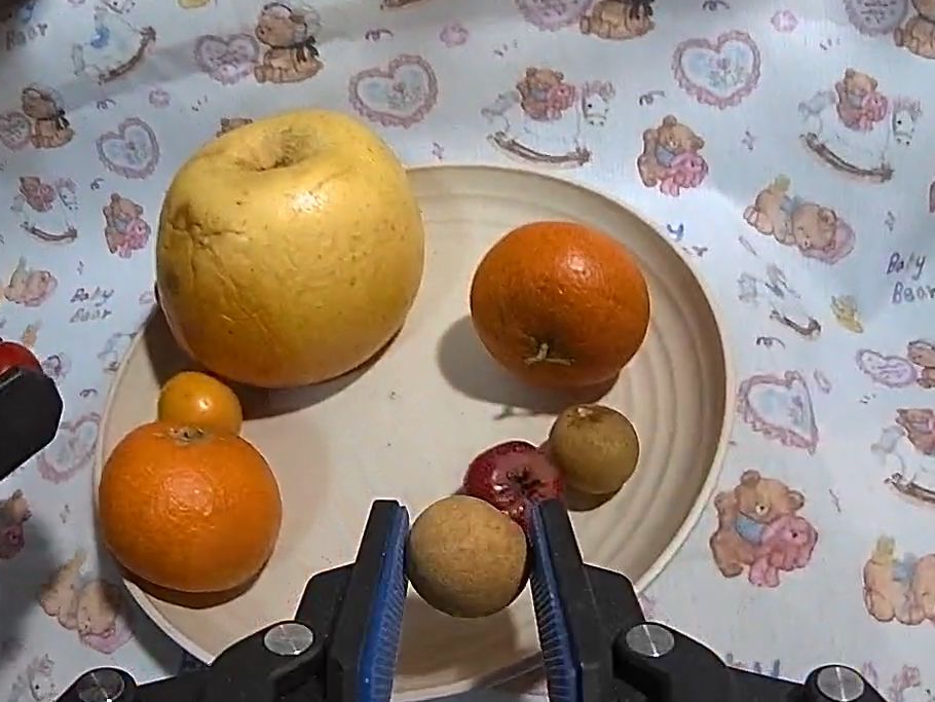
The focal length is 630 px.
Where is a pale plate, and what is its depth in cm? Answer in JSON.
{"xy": [391, 431], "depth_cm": 19.0}
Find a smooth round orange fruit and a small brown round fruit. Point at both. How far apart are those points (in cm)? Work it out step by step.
Smooth round orange fruit: pixel (186, 500), depth ~ 13.5 cm
Small brown round fruit: pixel (465, 555), depth ~ 10.6 cm
Offset across the image ~ 6.6 cm
Depth offset = 13.5 - 10.6 = 2.9 cm
Distance = sqrt(offset across the image**2 + depth offset**2) = sqrt(6.6**2 + 2.9**2) = 7.2 cm
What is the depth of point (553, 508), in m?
0.12
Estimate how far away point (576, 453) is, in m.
0.15
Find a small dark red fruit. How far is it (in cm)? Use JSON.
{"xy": [511, 477], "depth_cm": 15.1}
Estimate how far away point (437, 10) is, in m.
0.21
